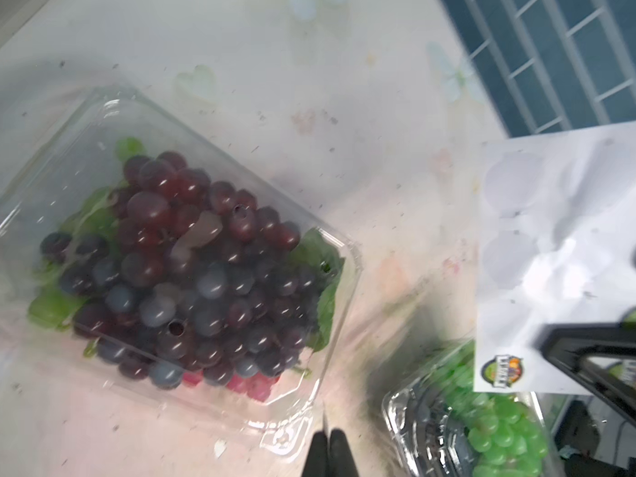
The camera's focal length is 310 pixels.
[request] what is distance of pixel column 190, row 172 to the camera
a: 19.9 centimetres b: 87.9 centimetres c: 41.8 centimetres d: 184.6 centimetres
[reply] a
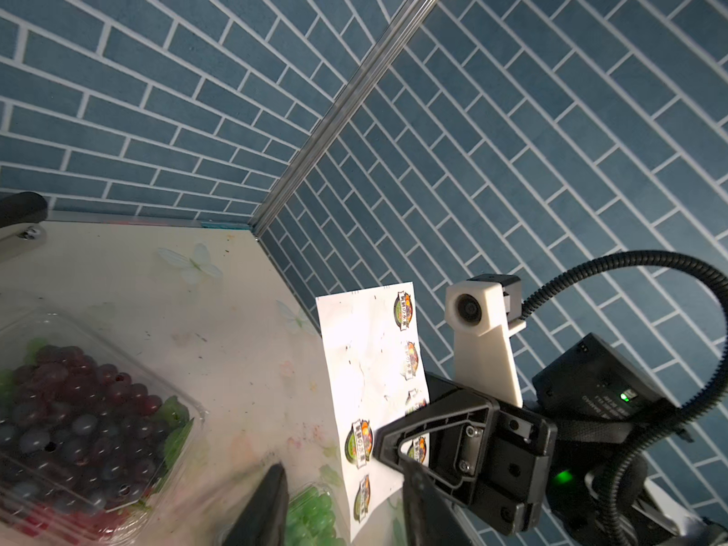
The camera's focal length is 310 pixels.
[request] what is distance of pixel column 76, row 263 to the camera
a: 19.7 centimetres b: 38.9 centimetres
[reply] b
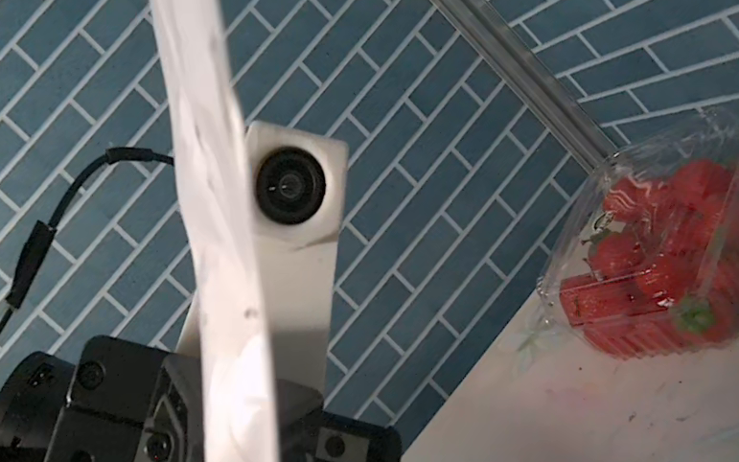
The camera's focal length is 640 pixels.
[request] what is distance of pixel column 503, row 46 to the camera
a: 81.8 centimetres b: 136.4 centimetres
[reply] a
